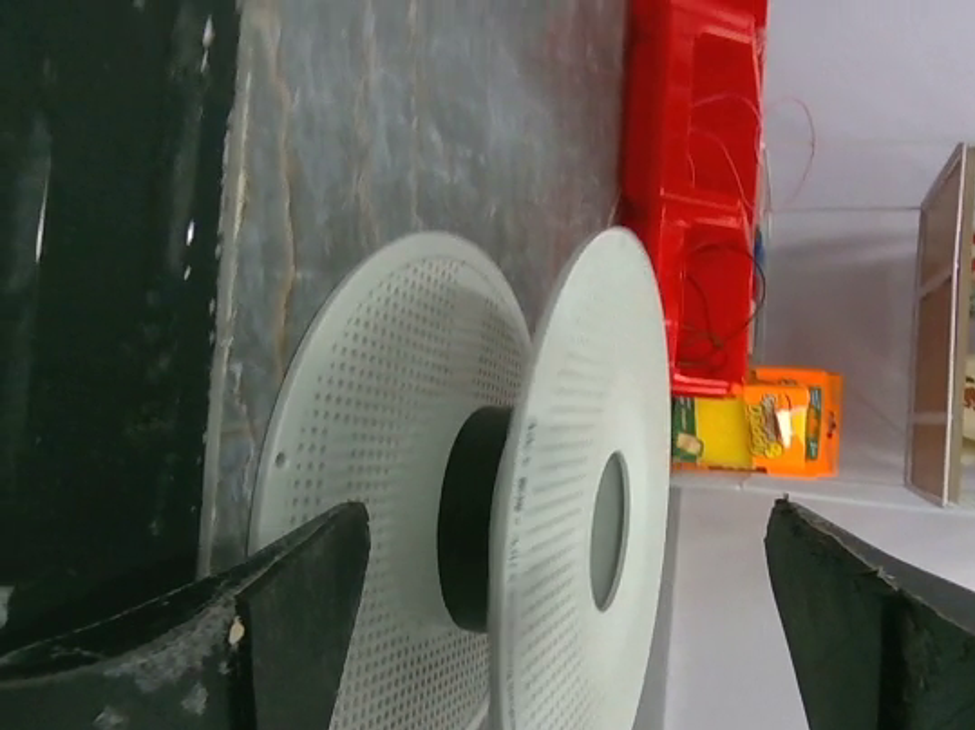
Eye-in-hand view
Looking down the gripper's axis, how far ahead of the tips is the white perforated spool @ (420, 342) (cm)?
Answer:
10 cm.
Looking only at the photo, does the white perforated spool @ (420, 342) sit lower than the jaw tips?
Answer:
No.
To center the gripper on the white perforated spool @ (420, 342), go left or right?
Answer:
Left.
